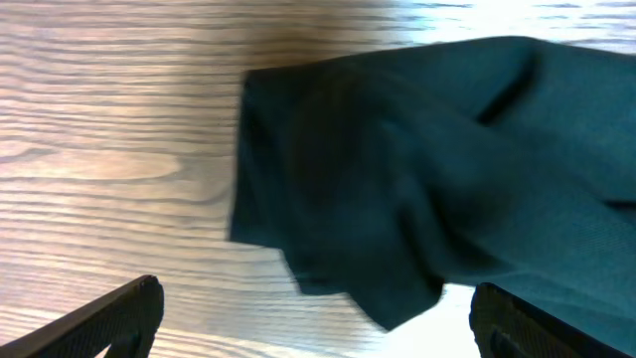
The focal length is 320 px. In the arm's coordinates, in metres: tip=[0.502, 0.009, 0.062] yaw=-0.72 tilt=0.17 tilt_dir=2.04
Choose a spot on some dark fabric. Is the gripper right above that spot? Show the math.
Dark fabric: pixel (509, 117)
Going straight down, the gripper lands at: (338, 202)
Offset right in the picture ~ 0.065 m
Offset up in the picture ~ 0.044 m
Picture right, in the arm's axes = (cos(yaw), sin(yaw)) = (cos(-0.72), sin(-0.72)) = (0.752, -0.659)
Picture up, in the arm's axes = (-sin(yaw), cos(yaw)) = (0.659, 0.752)
Move = offset right * picture right + offset up * picture up = 0.065 * (0.752, -0.659) + 0.044 * (0.659, 0.752) = (0.078, -0.010) m
Goal = tip + move = (0.502, 0.009) + (0.078, -0.010) = (0.580, -0.001) m
Length of the move = sqrt(0.078**2 + (-0.010)**2) = 0.079 m
Lined up (within 0.02 m)? 0.079 >= 0.02, so no
